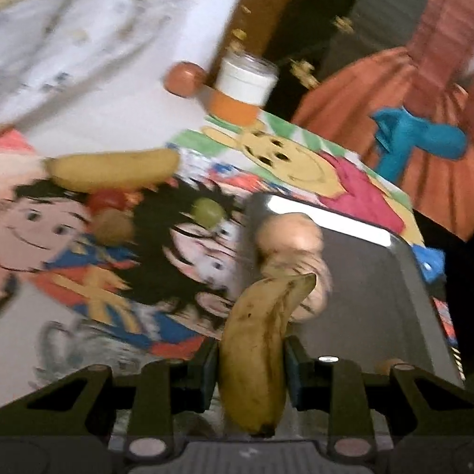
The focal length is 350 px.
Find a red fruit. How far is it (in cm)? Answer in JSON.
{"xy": [103, 198], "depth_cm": 24.3}
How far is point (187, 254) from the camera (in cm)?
26.9
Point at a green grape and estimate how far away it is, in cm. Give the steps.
Position in the image: (208, 213)
Endpoints: (195, 201), (218, 223)
Size in pixels = √((218 − 195)² + (223 − 201)²) = 32 px
True size ≈ 2.8 cm
Depth = focal length × true size / size in pixels = 350 × 2.8 / 32 = 30.6 cm
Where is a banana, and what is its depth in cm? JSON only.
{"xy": [250, 352], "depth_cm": 12.7}
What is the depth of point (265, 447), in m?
0.060
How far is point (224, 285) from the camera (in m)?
0.263
